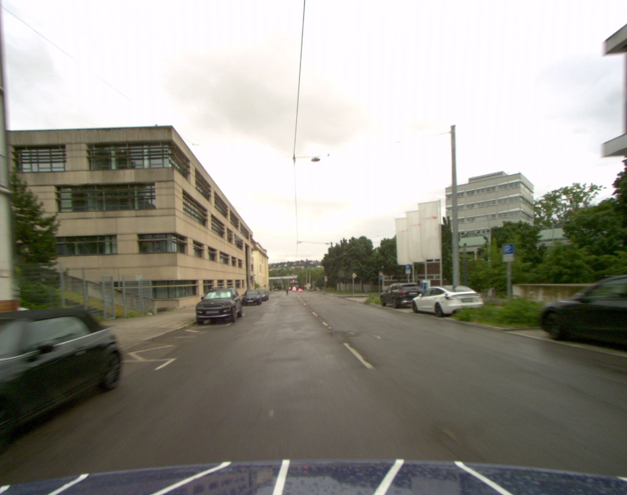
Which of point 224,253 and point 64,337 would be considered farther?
point 224,253

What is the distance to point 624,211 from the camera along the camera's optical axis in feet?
187

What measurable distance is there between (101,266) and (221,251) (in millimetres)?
20425

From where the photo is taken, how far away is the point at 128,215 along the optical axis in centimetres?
2919

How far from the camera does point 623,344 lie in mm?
7083

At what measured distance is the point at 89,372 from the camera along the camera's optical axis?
4.63m

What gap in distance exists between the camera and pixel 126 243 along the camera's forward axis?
28923mm

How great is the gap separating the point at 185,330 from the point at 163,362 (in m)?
7.11

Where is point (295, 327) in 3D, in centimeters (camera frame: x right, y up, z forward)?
(-79, -338, 1396)

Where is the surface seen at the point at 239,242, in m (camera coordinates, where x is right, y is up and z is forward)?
(-15.47, 0.91, 68.50)

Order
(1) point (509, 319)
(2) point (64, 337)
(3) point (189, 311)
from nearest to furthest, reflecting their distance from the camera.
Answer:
(2) point (64, 337), (1) point (509, 319), (3) point (189, 311)

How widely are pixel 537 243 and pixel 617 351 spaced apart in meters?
51.1

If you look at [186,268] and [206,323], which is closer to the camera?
[206,323]

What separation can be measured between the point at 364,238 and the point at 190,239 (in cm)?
4826

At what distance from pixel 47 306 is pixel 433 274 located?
208 feet

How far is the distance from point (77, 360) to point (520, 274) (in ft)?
122

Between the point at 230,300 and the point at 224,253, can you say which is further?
the point at 224,253

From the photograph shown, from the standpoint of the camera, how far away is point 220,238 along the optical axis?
48.6 meters

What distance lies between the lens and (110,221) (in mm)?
29011

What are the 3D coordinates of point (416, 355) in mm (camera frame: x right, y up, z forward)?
(2369, -2536, 7790)

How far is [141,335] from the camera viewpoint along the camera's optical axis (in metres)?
12.4

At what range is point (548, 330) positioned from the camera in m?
9.00

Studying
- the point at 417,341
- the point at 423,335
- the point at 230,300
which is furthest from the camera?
the point at 230,300
